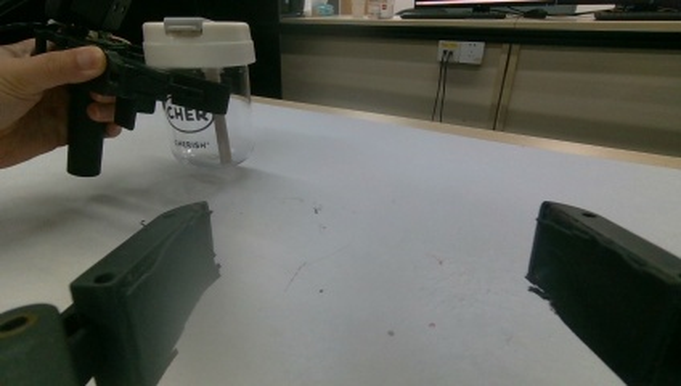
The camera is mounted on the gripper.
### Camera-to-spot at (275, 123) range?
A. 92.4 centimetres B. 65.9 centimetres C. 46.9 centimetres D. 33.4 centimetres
C

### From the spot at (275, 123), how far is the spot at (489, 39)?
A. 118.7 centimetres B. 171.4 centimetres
A

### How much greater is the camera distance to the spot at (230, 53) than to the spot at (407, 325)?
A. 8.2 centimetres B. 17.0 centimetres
A

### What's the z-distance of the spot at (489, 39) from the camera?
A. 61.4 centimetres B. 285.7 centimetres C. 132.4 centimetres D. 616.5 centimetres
C

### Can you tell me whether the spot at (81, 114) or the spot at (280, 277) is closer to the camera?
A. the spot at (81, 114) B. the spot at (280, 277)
B

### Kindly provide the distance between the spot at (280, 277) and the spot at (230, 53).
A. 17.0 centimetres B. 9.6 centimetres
A

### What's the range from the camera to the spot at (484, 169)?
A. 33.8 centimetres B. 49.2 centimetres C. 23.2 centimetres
A

